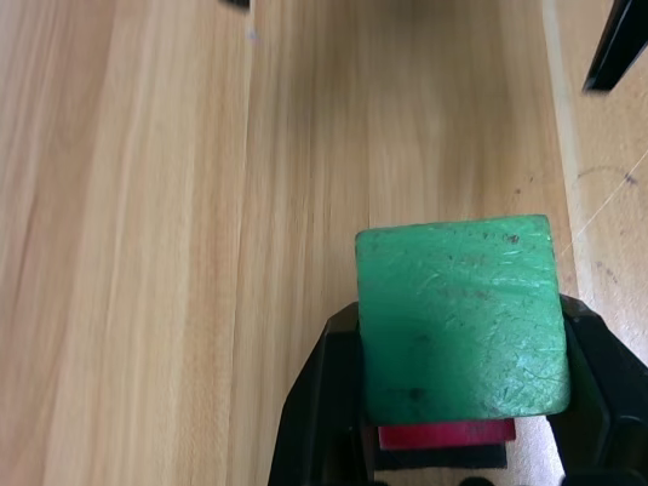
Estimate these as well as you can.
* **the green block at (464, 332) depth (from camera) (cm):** 10.0
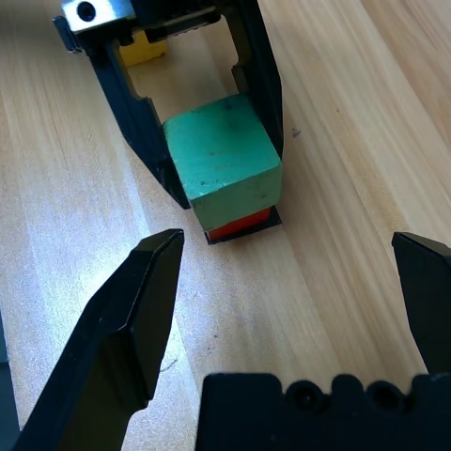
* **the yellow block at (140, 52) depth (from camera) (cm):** 26.6
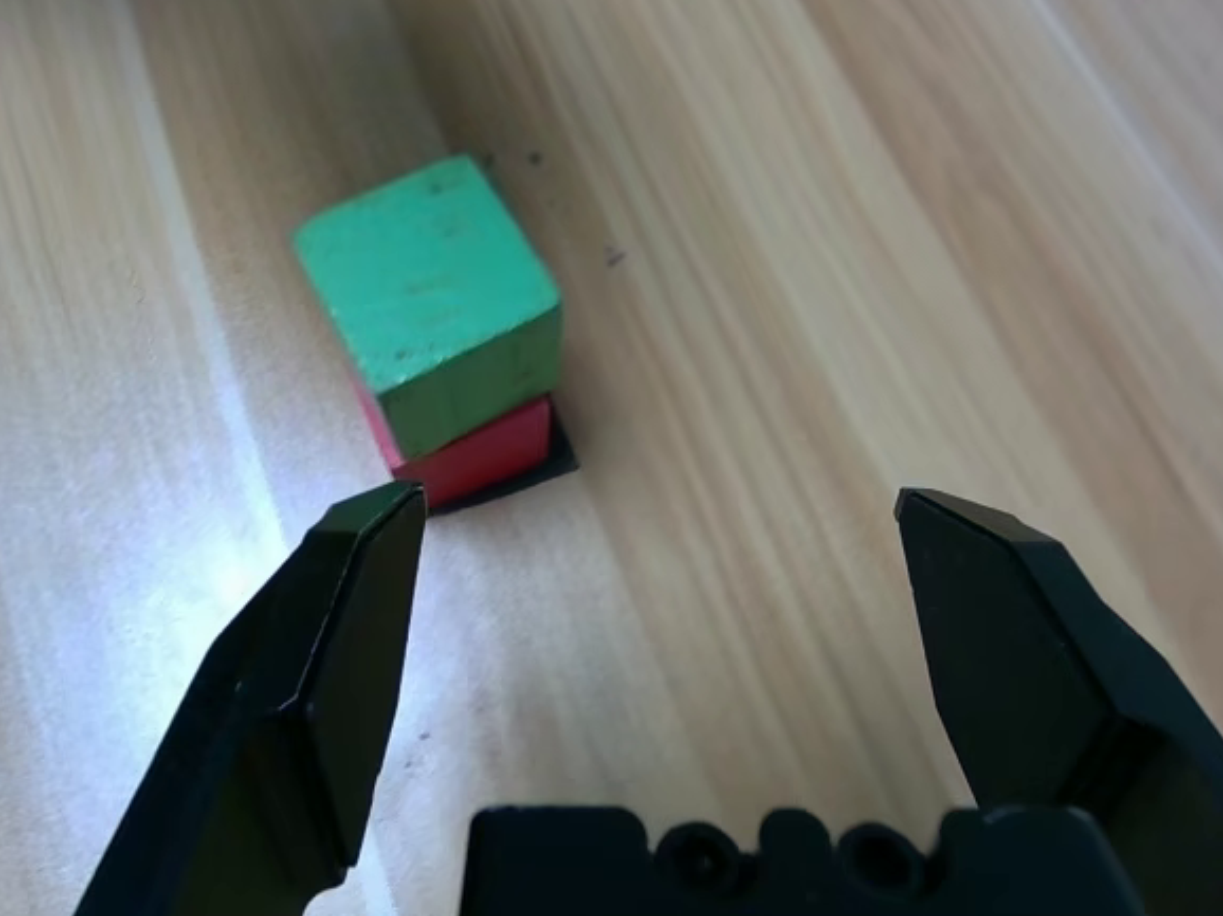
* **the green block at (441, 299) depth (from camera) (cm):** 15.8
